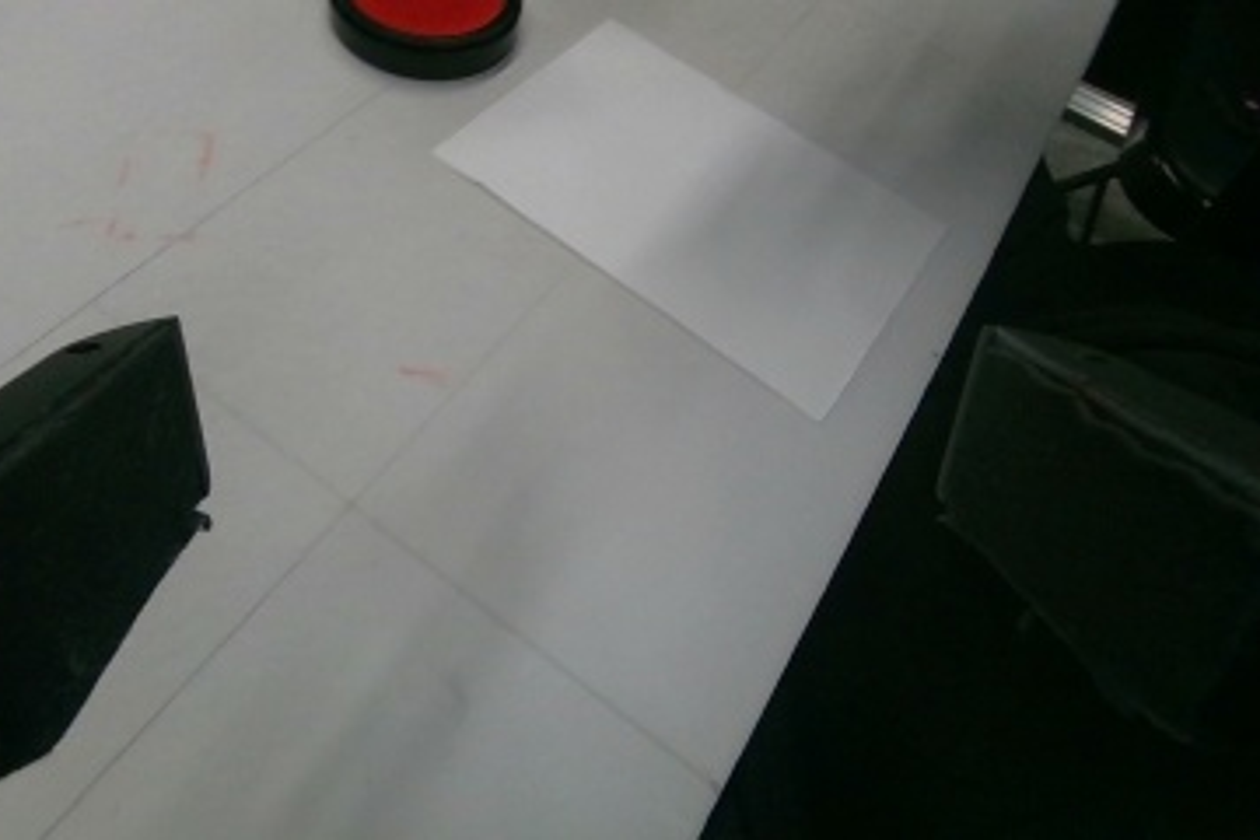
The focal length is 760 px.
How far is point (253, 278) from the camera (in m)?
0.214
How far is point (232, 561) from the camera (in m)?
0.176
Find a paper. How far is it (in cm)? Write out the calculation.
Pixel: (691, 211)
Endpoints: (531, 80), (884, 326)
Size in pixels = sqrt((884 - 531)^2 + (326 - 80)^2) = 430 px
Actual size ≈ 14.6 cm
Distance from the camera = focal length * actual size / size in pixels = 760 * 14.6 / 430 = 25.8 cm
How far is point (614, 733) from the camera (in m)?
0.171
